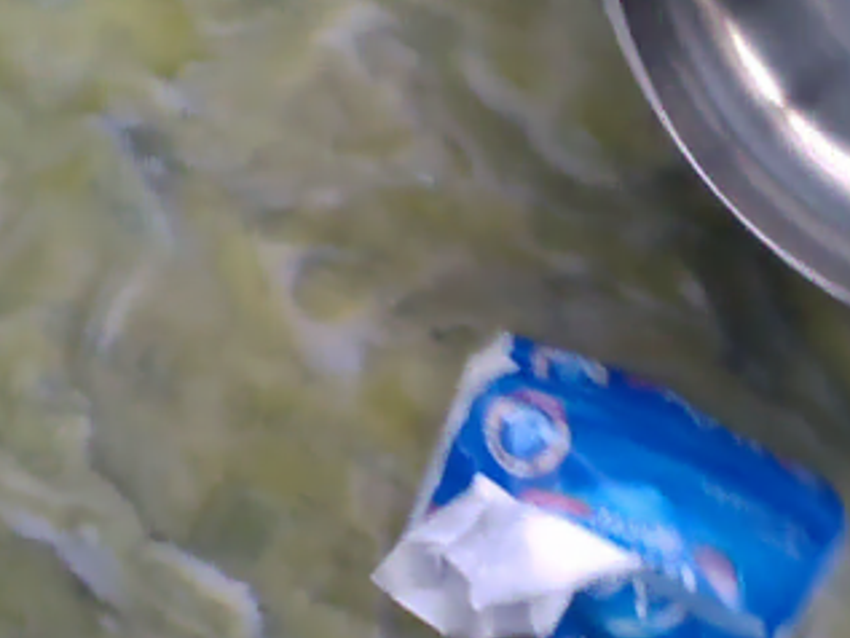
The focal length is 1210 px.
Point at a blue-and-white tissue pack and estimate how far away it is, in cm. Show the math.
Pixel: (618, 540)
Opposite edges: (435, 458), (794, 619)
Size in pixels = sqrt((794 - 435)**2 + (619 - 458)**2) = 393 px
True size ~ 14.0 cm
Depth = focal length * true size / size in pixels = 1210 * 14.0 / 393 = 43.1 cm
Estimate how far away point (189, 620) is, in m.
0.503
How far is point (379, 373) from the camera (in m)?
0.469
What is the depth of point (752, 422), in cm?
45.6
